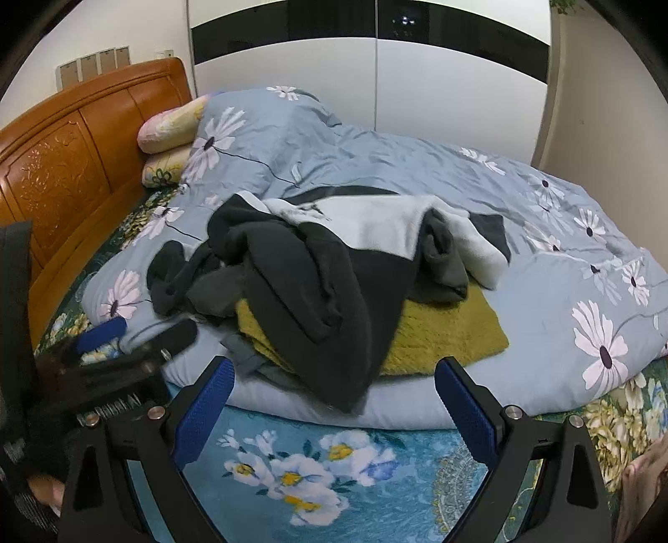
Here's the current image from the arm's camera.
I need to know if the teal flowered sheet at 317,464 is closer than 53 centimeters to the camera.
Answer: yes
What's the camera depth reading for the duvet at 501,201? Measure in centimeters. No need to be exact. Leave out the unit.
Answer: 61
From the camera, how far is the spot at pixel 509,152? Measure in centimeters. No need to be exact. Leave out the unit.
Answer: 110
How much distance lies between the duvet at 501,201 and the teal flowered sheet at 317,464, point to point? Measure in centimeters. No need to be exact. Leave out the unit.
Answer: 78
